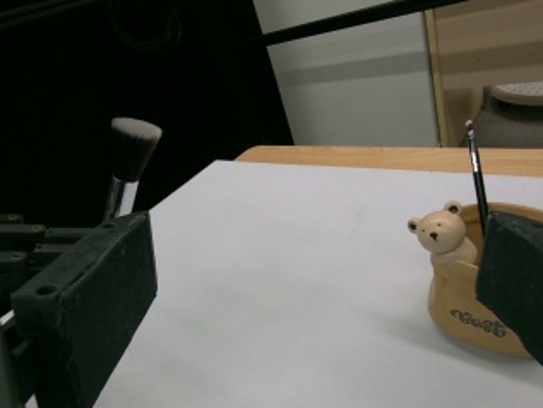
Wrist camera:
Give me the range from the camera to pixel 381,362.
about 26.3 cm
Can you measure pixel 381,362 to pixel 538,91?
about 179.5 cm
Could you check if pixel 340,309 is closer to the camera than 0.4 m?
yes
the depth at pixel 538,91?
about 156.6 cm
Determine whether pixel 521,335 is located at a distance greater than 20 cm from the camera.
no
